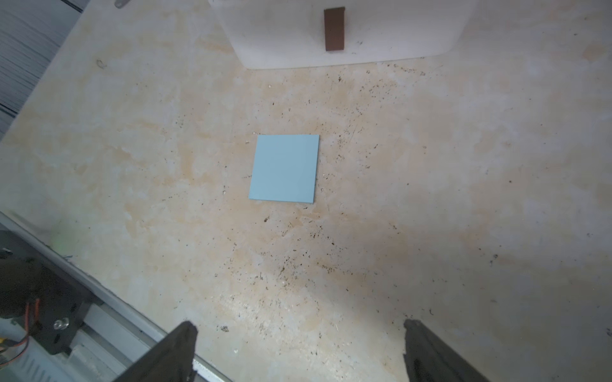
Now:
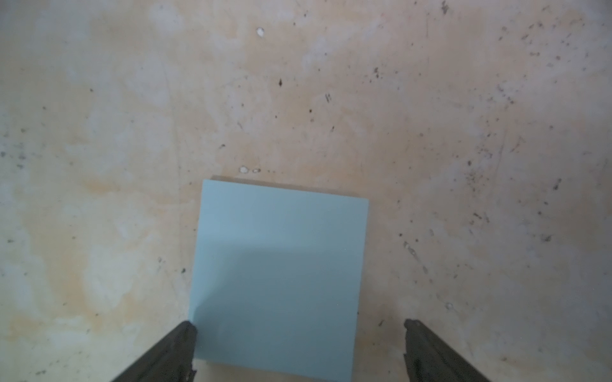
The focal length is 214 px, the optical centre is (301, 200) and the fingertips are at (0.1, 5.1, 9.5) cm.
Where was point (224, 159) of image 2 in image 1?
[248, 129]
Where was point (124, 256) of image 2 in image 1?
[206, 159]
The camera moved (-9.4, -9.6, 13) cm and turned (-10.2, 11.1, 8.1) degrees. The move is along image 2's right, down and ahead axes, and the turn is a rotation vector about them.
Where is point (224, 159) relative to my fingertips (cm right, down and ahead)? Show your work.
Same point in image 1: (248, 129)
Lens distortion: small, but non-square pixels can throw off triangulation
Depth ≈ 10.3 cm
Right of the camera ≈ -3.7 cm
Down from the camera ≈ -1.8 cm
From the fingertips = (right, down, depth) - fingertips = (-3.7, -1.8, 10.3) - (0.1, 5.1, 9.5) = (-3.8, -6.9, 0.8) cm
Would closing now pinch that exact spot? no
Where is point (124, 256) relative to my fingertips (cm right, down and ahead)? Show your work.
Same point in image 1: (206, 159)
Lens distortion: small, but non-square pixels can throw off triangulation
Depth ≈ 10.1 cm
Right of the camera ≈ -8.4 cm
Down from the camera ≈ 2.5 cm
From the fingertips = (right, down, depth) - fingertips = (-8.4, 2.5, 10.1) - (0.1, 5.1, 9.5) = (-8.5, -2.6, 0.6) cm
Would closing now pinch that exact spot? no
